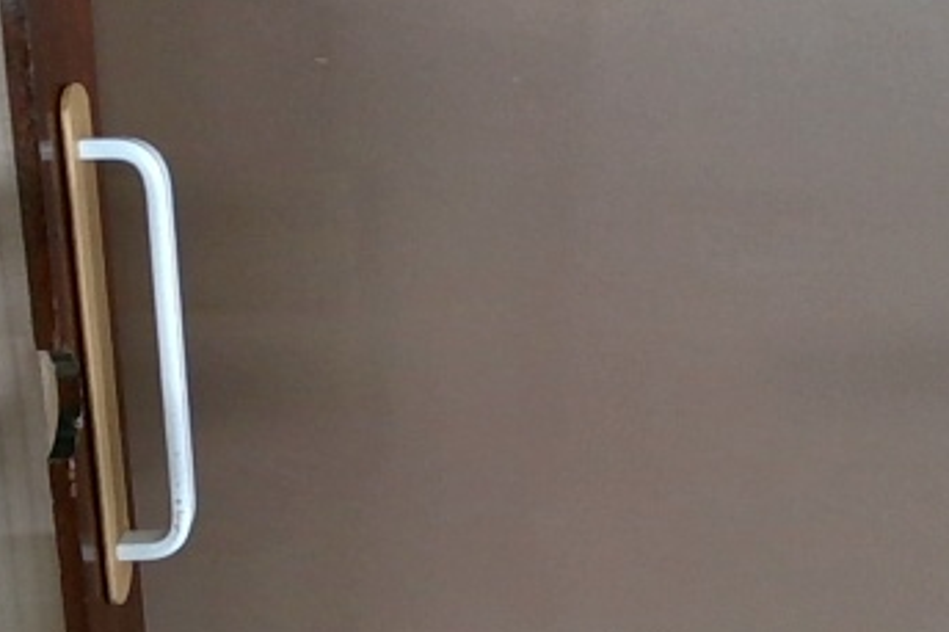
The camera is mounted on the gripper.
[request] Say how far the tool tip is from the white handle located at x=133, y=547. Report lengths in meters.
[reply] 0.301
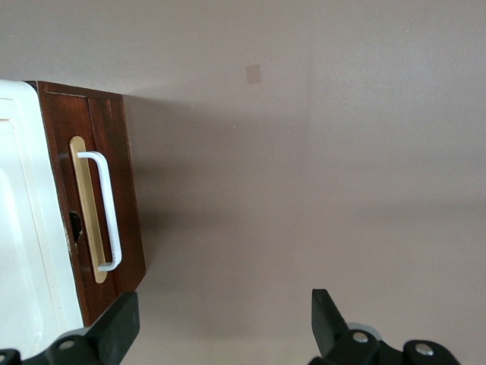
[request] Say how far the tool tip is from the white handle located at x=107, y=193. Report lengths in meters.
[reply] 0.293
